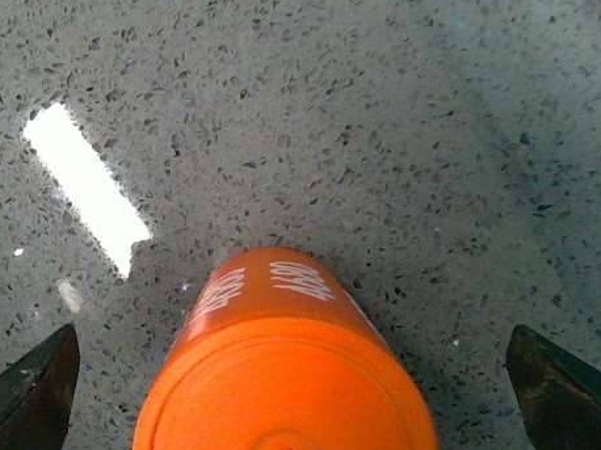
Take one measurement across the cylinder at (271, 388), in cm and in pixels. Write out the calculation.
Actual size ≈ 3.9 cm
Opposite edges: (151, 388), (417, 388)
Size in pixels = 417 - 151 = 266 px
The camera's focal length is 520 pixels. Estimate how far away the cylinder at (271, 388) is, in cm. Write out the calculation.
Distance = focal length * actual size / size in pixels = 520 * 3.9 / 266 = 7.6 cm
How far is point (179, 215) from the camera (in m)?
0.15
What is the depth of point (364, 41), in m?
0.15
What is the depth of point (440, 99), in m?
0.15
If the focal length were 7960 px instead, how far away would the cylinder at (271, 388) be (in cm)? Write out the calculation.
Distance = focal length * actual size / size in pixels = 7960 * 3.9 / 266 = 116.7 cm
